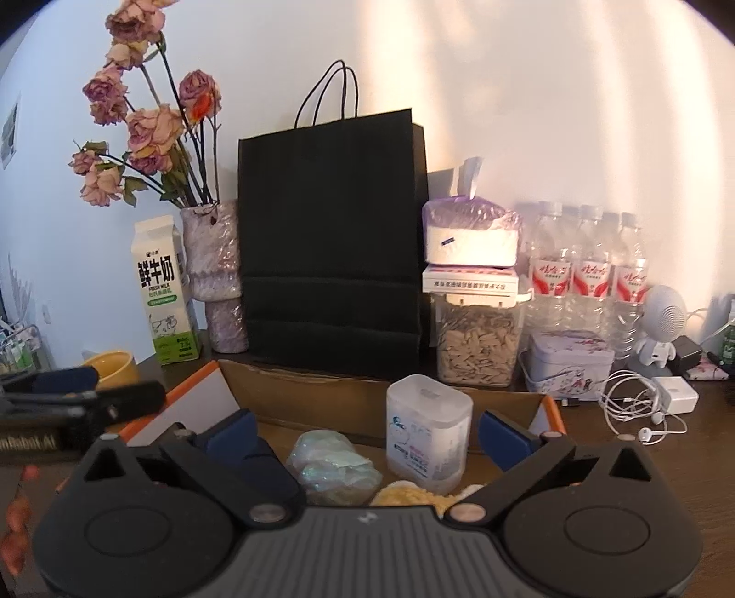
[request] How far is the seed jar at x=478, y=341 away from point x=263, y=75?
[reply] approx 55 cm
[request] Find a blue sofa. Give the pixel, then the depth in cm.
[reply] I don't see a blue sofa.
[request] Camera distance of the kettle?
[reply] I can't spot any kettle.
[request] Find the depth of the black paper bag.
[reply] Approximately 41 cm.
